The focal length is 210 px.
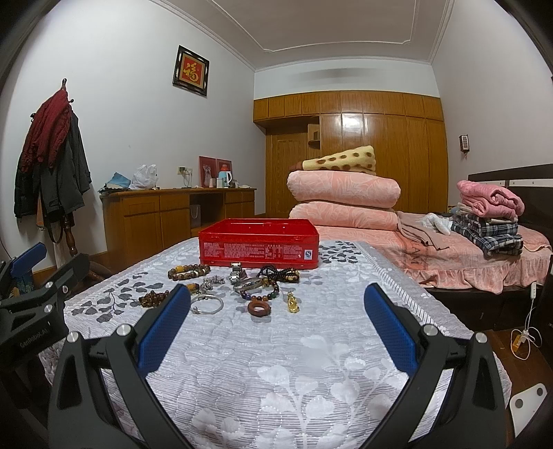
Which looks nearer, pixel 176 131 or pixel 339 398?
pixel 339 398

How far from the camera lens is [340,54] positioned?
2918 millimetres

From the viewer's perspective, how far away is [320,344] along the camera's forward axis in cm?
19.0

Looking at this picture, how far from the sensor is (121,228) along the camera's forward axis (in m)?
1.363

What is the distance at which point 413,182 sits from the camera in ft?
9.608

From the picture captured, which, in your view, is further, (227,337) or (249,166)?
(249,166)

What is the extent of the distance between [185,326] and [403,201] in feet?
11.847

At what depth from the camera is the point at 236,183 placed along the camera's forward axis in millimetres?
2911

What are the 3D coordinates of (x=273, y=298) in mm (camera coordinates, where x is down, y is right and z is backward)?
(105, -5, -296)

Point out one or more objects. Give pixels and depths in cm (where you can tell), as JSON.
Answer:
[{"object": "bed", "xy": [466, 262]}, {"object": "wooden desk", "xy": [166, 210], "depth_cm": 173.4}, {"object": "open red tin", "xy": [258, 247], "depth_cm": 40.9}, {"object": "gold figurine", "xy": [292, 301], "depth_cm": 26.8}, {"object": "watch", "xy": [236, 271], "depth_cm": 35.3}, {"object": "silver bangle", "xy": [207, 304]}]

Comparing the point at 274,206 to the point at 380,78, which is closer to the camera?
the point at 380,78

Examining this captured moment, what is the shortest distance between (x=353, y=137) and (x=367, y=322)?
3585 millimetres

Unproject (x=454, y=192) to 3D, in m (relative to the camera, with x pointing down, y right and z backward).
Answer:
(-0.539, 2.790, -2.452)

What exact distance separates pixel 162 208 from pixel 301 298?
1777mm

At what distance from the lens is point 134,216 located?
1.427 m

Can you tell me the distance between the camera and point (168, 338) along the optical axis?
77 mm

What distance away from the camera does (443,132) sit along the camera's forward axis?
254.7cm

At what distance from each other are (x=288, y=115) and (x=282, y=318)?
3.970 metres
